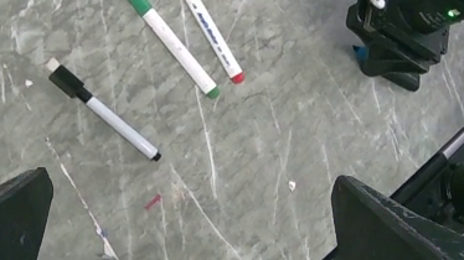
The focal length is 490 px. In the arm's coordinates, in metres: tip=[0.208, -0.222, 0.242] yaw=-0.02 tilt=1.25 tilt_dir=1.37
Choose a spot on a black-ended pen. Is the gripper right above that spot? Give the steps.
Black-ended pen: pixel (61, 77)
Going straight down, the gripper lands at: (50, 240)
Error right in the image: about -0.008 m (measured in the arm's xy plane; from this camera angle, the point appears right of the landing spot)
Error up in the image: about 0.118 m
Image right, in the arm's axes = (cos(yaw), sin(yaw)) = (cos(-0.02), sin(-0.02)) = (1.000, -0.020)
Image up, in the arm's axes = (-sin(yaw), cos(yaw)) = (0.020, 1.000)
Move = error right * image right + error up * image up = -0.008 * (1.000, -0.020) + 0.118 * (0.020, 1.000) = (-0.006, 0.118) m
Target = tip + move = (0.208, -0.222) + (-0.006, 0.118) = (0.202, -0.104) m
Distance to move = sqrt((-0.006)^2 + 0.118^2) = 0.118 m
Lined up (within 0.02 m)? 0.118 >= 0.02, so no
